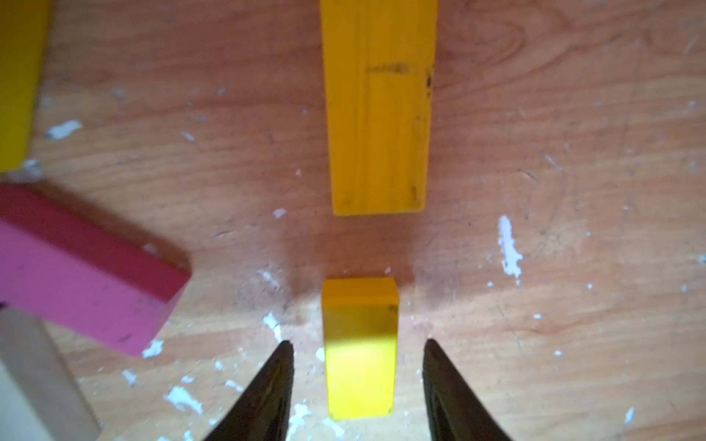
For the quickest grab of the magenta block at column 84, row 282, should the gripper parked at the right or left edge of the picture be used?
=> left
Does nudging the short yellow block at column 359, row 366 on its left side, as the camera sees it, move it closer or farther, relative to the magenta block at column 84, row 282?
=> farther
